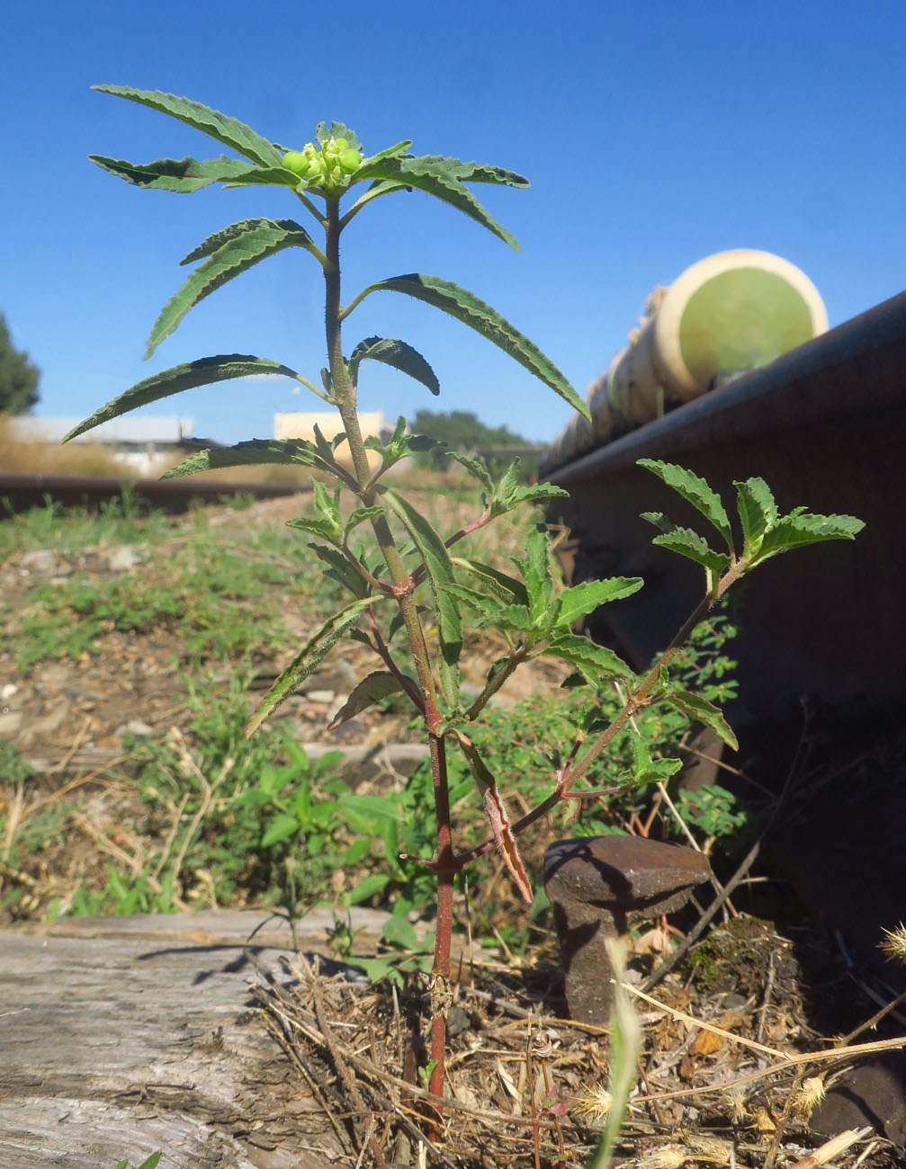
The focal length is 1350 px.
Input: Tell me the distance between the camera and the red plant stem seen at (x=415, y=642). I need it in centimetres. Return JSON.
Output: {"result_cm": 31.3}
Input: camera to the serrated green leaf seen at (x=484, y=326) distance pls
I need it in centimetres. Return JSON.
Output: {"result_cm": 29.2}
